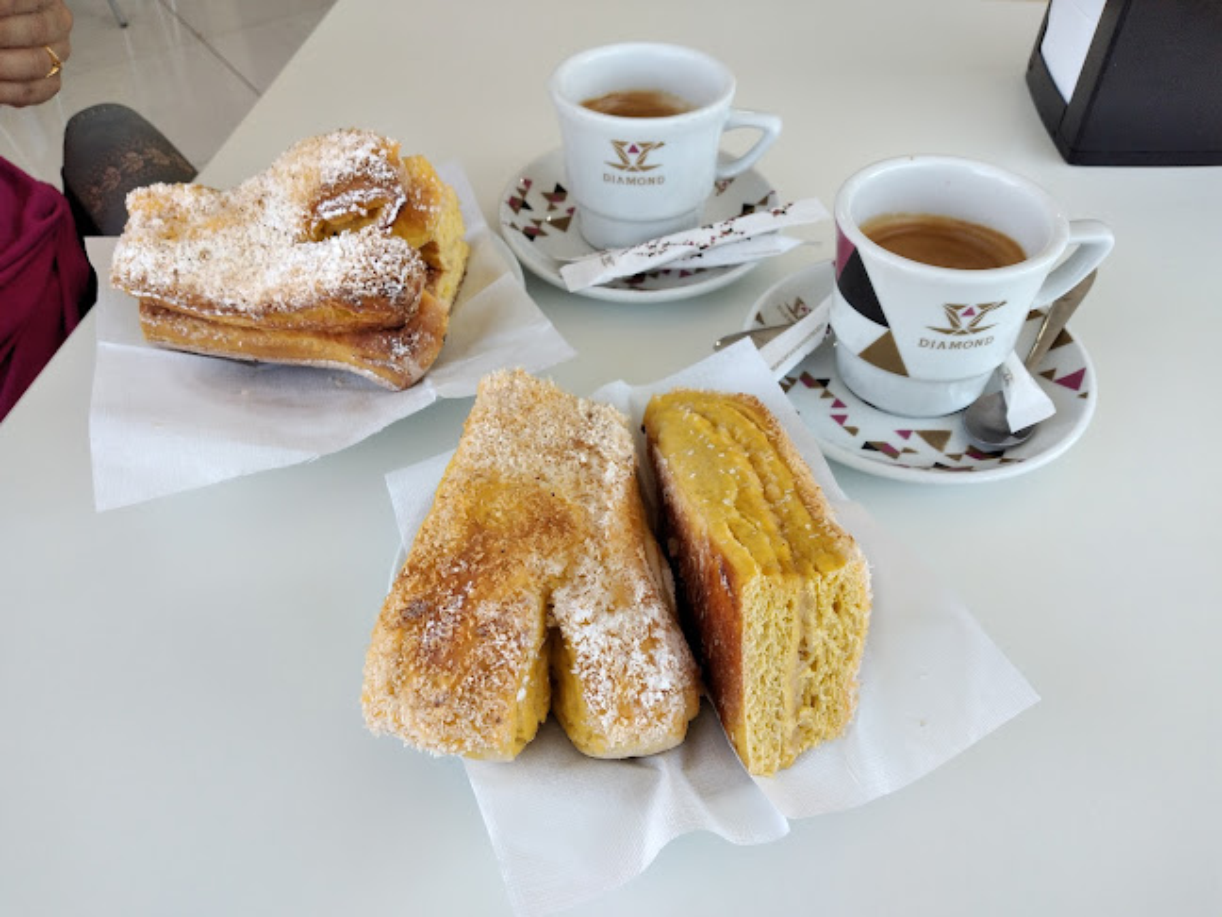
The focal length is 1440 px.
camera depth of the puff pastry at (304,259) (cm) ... 46.8
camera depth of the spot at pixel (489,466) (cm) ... 39.9
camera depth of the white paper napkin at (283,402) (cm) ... 47.2
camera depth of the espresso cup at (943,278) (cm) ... 42.1
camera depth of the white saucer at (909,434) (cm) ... 45.6
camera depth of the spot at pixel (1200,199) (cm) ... 56.3
